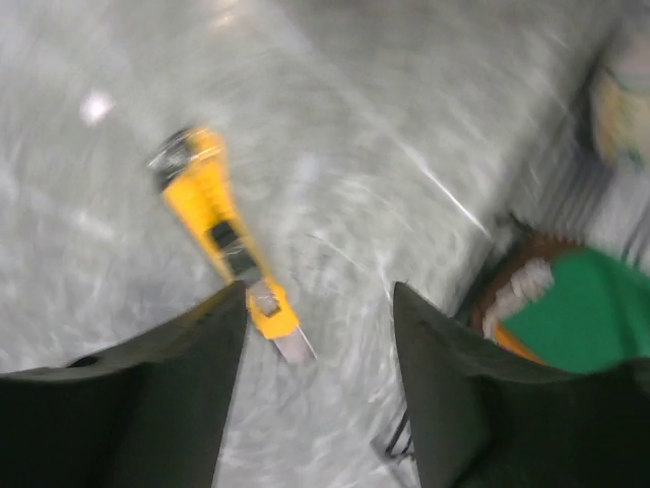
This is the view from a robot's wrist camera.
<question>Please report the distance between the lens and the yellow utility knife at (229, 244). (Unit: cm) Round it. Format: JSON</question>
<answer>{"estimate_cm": 20}</answer>
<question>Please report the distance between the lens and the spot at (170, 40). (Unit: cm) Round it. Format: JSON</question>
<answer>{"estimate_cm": 18}</answer>
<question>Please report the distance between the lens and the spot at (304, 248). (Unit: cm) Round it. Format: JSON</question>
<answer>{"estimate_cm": 24}</answer>
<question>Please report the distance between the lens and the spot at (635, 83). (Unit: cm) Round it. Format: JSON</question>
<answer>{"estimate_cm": 26}</answer>
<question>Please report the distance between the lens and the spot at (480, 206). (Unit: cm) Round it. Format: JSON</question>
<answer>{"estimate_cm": 29}</answer>
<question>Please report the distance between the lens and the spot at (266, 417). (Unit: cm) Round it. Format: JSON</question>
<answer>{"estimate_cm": 27}</answer>
